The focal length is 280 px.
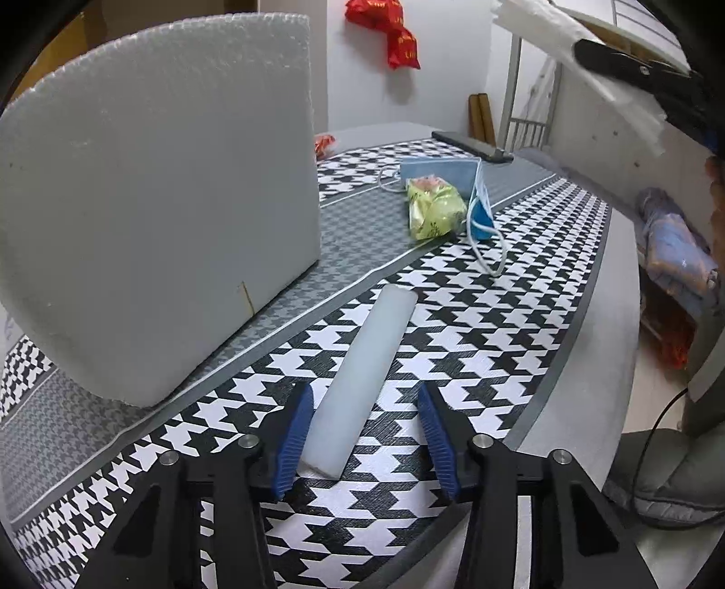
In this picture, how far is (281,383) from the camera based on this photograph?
13.0cm

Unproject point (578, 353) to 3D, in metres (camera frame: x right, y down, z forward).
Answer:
(0.137, 0.024, 0.140)

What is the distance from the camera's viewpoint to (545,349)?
14.3 centimetres

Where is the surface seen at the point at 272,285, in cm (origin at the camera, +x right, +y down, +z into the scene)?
(-5.5, -1.8, 15.9)

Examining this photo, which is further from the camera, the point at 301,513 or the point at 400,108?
the point at 400,108

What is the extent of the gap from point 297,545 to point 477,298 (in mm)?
167

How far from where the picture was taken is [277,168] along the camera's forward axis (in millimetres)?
120

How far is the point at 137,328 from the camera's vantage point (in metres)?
0.091

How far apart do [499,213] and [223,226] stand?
25.7cm

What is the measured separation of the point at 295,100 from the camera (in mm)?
104

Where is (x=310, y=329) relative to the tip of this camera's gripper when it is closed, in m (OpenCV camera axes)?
(-0.030, -0.027, 0.021)

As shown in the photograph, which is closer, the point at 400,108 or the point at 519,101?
the point at 400,108

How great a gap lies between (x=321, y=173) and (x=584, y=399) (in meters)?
0.342

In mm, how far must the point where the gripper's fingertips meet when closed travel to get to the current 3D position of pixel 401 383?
18

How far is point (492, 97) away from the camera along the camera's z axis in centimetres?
166.7

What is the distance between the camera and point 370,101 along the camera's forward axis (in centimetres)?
120.5

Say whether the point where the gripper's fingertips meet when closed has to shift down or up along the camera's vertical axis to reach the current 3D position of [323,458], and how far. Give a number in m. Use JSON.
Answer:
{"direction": "down", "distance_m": 0.023}

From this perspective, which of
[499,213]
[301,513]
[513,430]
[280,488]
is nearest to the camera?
[280,488]

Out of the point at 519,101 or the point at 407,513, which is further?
the point at 519,101

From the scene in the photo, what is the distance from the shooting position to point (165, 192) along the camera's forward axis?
7.8cm

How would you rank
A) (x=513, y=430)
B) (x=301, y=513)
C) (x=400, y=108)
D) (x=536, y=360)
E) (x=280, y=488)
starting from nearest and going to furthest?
(x=280, y=488) < (x=301, y=513) < (x=513, y=430) < (x=536, y=360) < (x=400, y=108)

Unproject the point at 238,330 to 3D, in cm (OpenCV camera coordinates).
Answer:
(-7.3, 0.9, 15.0)

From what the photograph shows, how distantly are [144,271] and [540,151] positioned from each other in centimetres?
202.2

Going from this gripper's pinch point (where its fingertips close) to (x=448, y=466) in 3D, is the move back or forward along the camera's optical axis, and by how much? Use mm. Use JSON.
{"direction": "back", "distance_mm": 58}

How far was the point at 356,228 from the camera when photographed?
22.0 centimetres

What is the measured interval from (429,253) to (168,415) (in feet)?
0.654

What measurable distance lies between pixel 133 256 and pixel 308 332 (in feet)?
0.322
